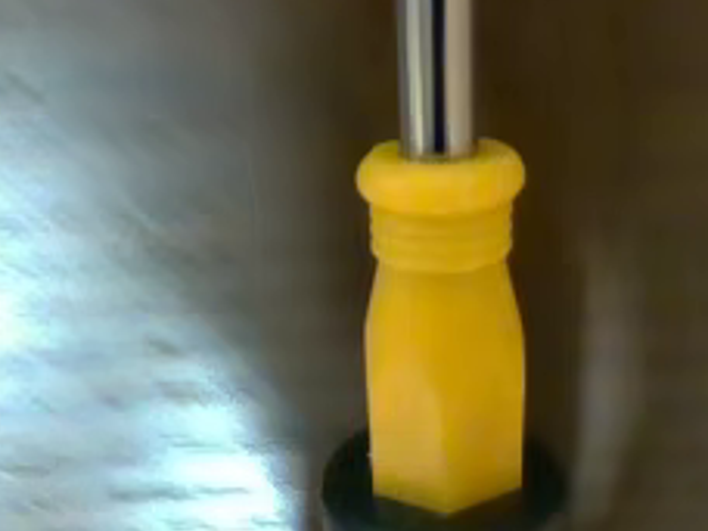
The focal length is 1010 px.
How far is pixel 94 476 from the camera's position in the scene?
0.286 feet

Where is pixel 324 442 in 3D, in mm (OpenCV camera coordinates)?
(-2, 15, 84)

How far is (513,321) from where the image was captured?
68mm

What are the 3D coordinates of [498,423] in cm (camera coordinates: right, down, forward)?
(1.0, 1.1, 6.9)

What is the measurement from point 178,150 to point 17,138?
11 millimetres

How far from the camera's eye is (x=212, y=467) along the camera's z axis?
3.39 inches

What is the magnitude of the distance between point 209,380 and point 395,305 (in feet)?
0.072

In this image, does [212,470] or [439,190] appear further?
[212,470]

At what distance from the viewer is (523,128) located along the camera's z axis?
71mm

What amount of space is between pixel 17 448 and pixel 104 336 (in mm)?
14

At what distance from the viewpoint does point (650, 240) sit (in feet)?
0.245

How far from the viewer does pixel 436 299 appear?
0.215 ft

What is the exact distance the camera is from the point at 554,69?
6.9cm

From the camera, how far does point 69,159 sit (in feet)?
0.243

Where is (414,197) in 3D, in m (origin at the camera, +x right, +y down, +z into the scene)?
(0.004, -0.004, 0.063)

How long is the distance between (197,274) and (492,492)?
0.027 meters

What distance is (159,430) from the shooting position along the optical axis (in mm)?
85

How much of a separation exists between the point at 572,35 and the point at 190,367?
0.039 metres
